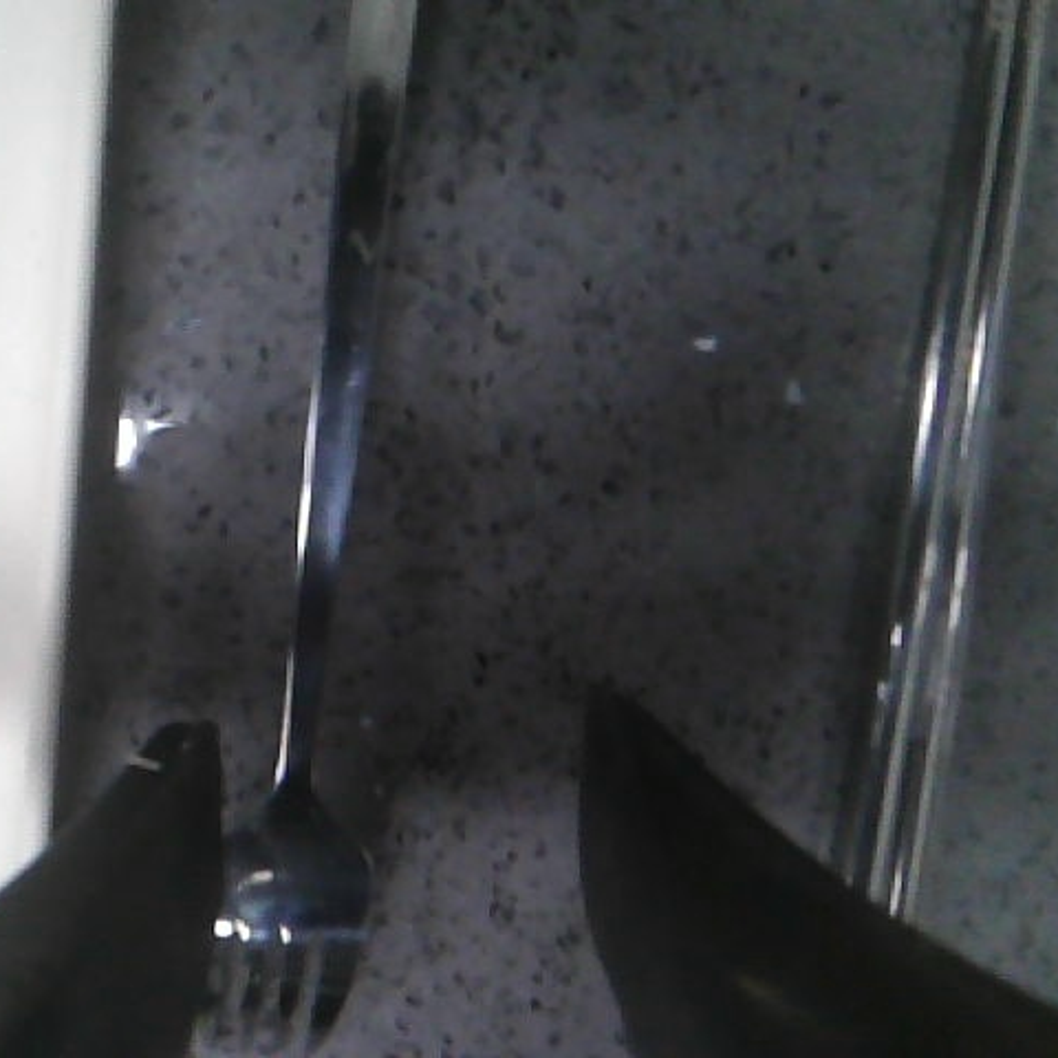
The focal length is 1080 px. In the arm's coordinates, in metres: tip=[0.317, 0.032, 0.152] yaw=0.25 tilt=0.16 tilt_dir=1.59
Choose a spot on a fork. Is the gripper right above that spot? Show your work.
Fork: at (289, 931)
Spot straight below the gripper: (402, 676)
Gap right in the picture ≈ -0.017 m
Gap up in the picture ≈ -0.033 m
Picture right, in the arm's axes = (cos(yaw), sin(yaw)) = (cos(0.25), sin(0.25)) = (0.969, 0.247)
Picture up, in the arm's axes = (-sin(yaw), cos(yaw)) = (-0.247, 0.969)
Move = gap right × picture right + gap up × picture up = -0.017 × (0.969, 0.247) + (-0.033) × (-0.247, 0.969) = (-0.008, -0.036) m
Target = tip + move = (0.317, 0.032) + (-0.008, -0.036) = (0.309, -0.004) m
Length of the move = √((-0.008)² + (-0.036)²) = 0.037 m
Lined up (within 0.02 m)? 0.037 ≥ 0.02, so no
